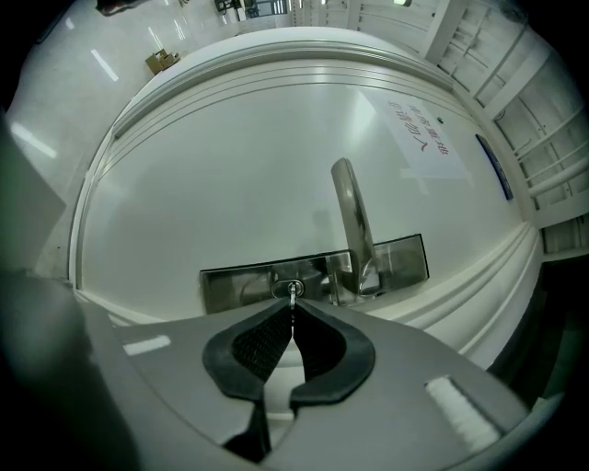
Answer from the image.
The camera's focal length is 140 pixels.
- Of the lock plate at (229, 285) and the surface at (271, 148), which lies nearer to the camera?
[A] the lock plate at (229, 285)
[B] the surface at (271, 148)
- A
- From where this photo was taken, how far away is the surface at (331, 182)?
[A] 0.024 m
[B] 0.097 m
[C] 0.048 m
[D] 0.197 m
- D
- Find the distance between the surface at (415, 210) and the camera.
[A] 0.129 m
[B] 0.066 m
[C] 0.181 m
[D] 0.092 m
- C
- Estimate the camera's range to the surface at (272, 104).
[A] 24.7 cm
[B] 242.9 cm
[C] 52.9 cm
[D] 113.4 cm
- A
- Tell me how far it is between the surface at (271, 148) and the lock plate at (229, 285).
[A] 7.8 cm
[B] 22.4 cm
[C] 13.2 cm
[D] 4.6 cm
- B
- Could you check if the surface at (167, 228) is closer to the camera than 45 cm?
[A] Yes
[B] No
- A
